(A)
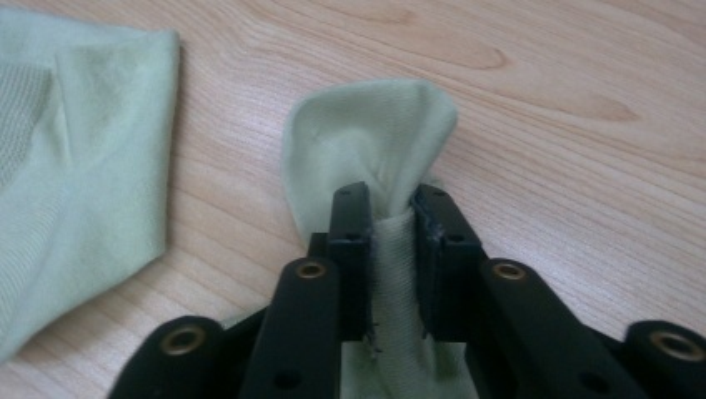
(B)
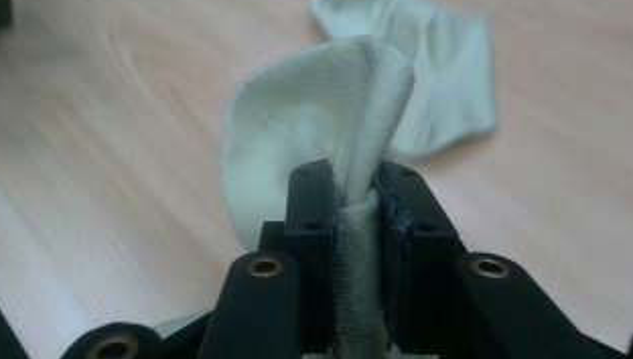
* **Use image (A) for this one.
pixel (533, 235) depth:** 4.6 in
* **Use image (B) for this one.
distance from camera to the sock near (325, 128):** 4.5 in
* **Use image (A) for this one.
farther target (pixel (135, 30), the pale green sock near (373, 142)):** pixel (135, 30)
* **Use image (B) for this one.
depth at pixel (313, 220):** 3.1 in
